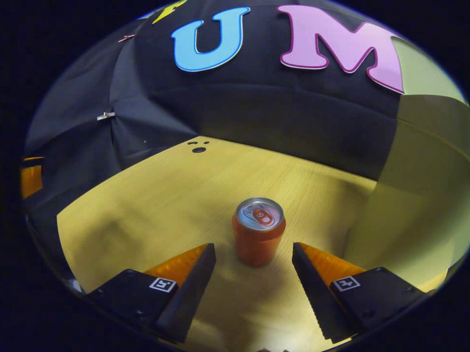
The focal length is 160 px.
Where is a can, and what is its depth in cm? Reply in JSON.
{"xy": [258, 219], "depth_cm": 15.8}
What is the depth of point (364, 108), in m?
0.274
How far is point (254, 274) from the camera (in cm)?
19.7
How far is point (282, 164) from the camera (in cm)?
49.1
